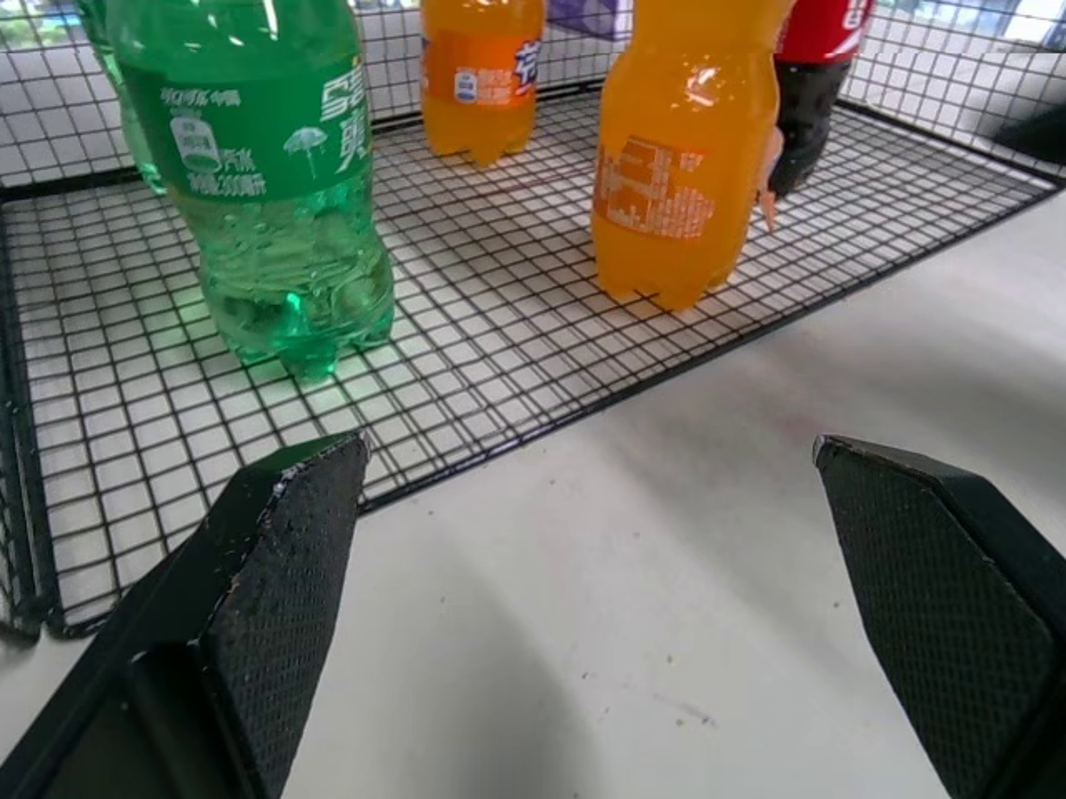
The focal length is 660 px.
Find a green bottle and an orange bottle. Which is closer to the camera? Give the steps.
Green bottle: pixel (245, 87), depth: about 16.2 cm
Orange bottle: pixel (690, 95), depth: about 21.2 cm
Comparison: 16.2 < 21.2
Closer: green bottle
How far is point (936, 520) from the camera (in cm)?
7.2
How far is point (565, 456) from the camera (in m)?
0.201
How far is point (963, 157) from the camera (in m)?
0.389
